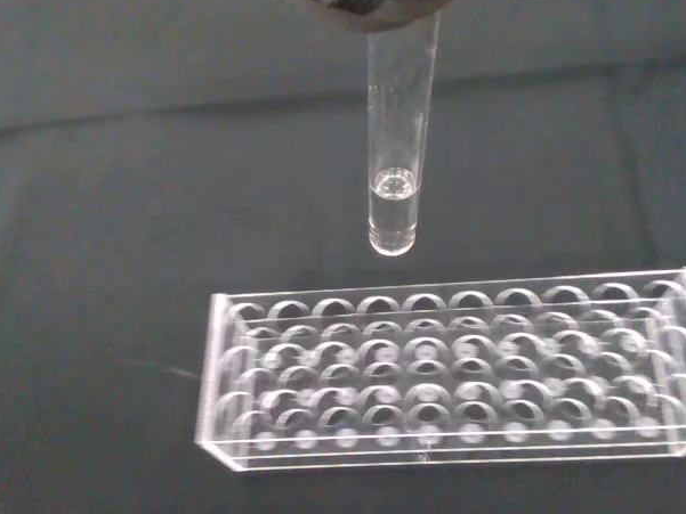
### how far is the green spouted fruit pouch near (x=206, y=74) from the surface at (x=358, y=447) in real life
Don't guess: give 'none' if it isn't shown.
none

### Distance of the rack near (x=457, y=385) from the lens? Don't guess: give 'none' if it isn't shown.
41.0 cm.

